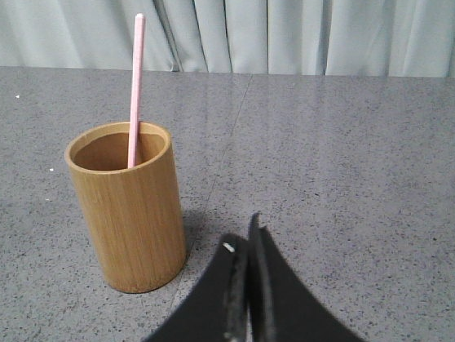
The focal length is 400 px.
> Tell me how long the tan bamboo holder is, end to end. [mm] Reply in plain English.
It measures roughly 149mm.
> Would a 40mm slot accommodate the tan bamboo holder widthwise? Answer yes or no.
No
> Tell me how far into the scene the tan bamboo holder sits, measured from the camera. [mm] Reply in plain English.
Close to 309mm.
